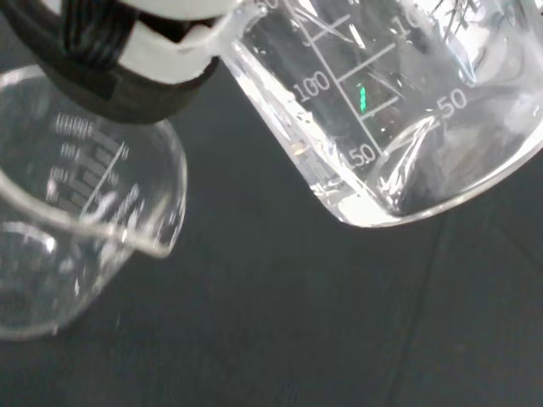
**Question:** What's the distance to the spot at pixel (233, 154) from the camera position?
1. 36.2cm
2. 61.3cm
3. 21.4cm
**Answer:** 1. 36.2cm

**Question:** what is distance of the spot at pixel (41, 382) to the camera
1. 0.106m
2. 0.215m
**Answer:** 2. 0.215m

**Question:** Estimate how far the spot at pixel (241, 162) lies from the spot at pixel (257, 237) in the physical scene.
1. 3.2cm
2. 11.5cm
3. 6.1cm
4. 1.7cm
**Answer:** 3. 6.1cm

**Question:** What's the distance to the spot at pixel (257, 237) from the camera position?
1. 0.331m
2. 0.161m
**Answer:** 1. 0.331m

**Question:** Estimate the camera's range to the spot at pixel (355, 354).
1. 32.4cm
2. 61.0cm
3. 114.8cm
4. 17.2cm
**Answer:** 1. 32.4cm

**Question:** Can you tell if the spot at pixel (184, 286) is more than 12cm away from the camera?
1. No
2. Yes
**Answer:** 2. Yes

